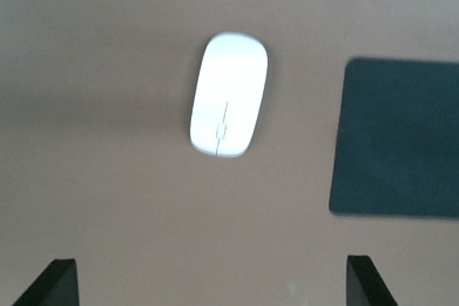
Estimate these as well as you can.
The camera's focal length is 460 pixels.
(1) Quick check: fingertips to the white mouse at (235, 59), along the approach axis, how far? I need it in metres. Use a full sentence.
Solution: Ignoring sideways offset, the white mouse at (235, 59) is ahead of the fingertips along the approach axis by 0.24 m.
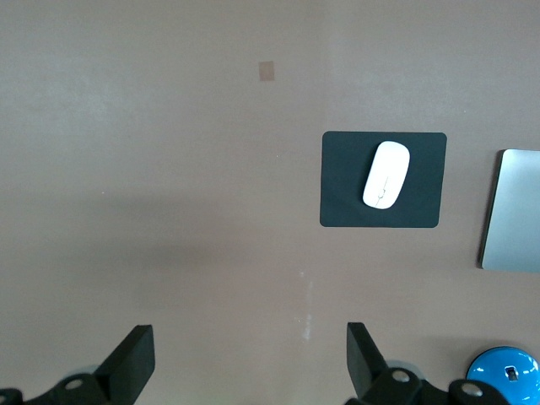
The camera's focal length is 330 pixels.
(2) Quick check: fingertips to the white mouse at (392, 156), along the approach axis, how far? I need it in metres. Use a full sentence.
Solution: Ignoring sideways offset, the white mouse at (392, 156) is ahead of the fingertips along the approach axis by 0.38 m.
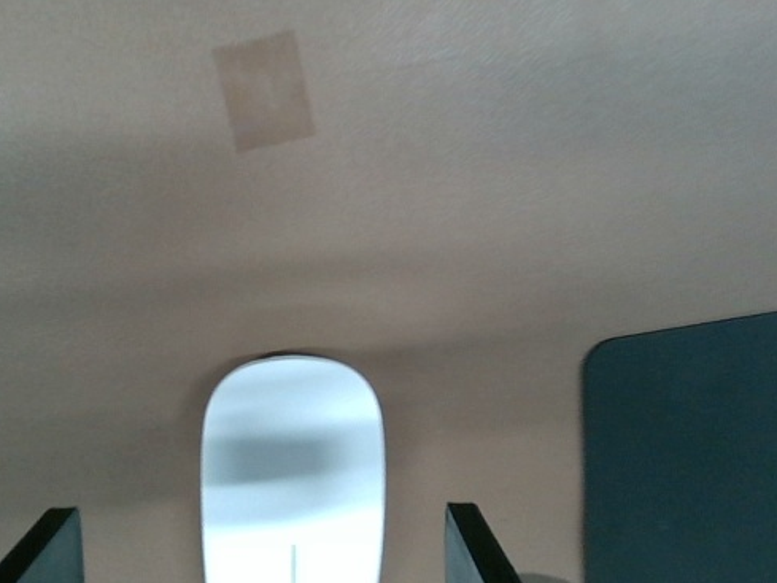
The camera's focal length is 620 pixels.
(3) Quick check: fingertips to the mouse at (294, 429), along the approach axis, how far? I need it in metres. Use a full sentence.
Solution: Ignoring sideways offset, the mouse at (294, 429) is ahead of the fingertips along the approach axis by 0.03 m.
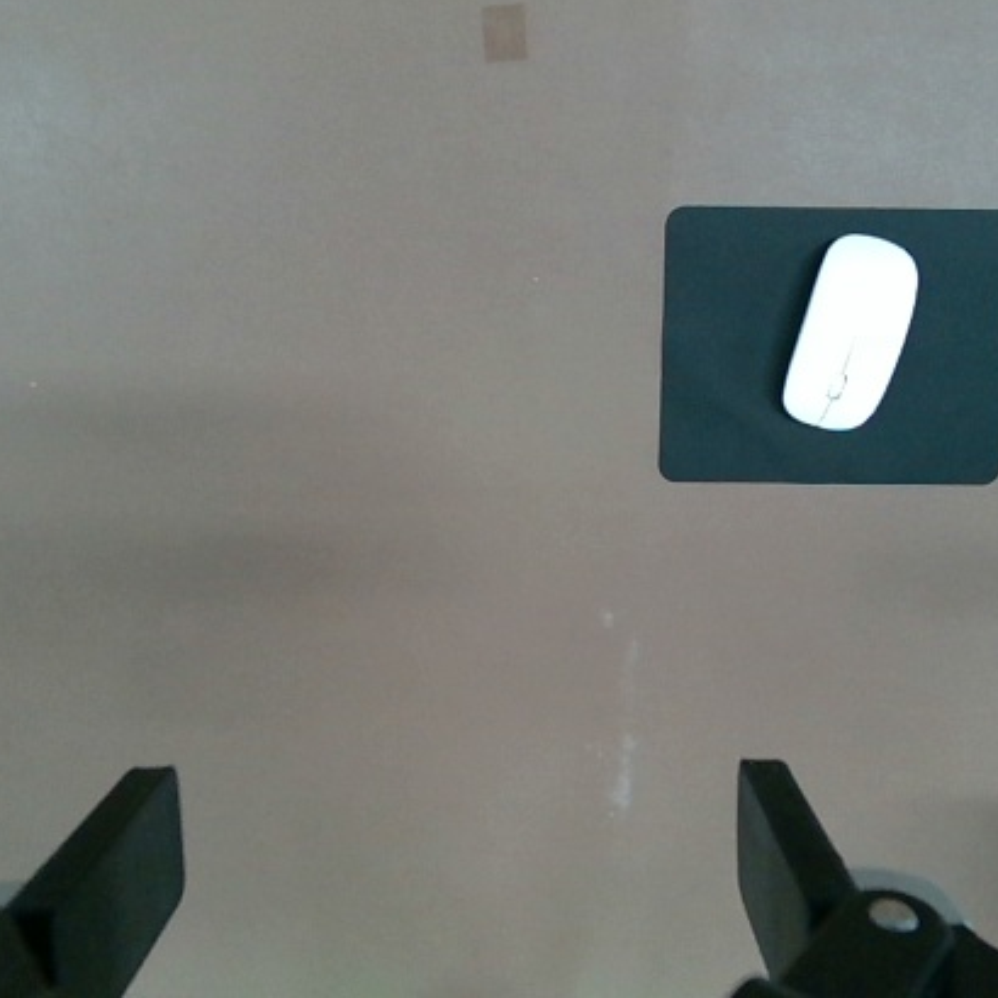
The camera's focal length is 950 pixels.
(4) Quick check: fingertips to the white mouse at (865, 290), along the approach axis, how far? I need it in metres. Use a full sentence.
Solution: Ignoring sideways offset, the white mouse at (865, 290) is ahead of the fingertips along the approach axis by 0.37 m.
